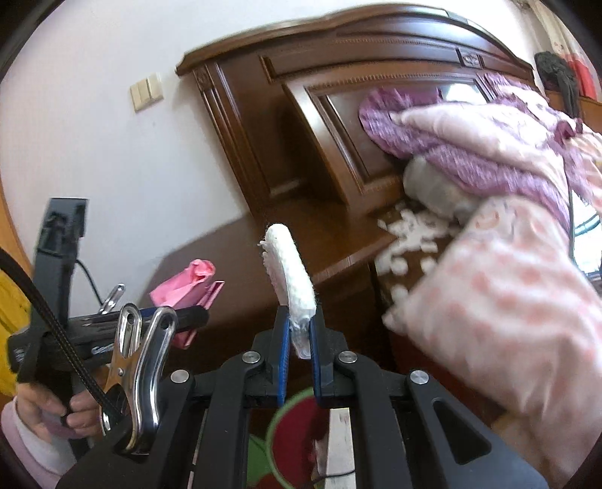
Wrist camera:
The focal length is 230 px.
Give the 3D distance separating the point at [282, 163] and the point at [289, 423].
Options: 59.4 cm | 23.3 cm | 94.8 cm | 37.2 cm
59.4 cm
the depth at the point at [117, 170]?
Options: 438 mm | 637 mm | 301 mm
438 mm
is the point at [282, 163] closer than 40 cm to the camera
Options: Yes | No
No
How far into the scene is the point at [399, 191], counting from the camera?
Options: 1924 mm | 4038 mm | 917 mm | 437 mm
437 mm
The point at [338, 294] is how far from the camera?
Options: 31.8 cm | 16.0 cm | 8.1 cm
31.8 cm
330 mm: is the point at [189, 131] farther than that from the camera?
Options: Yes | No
Yes
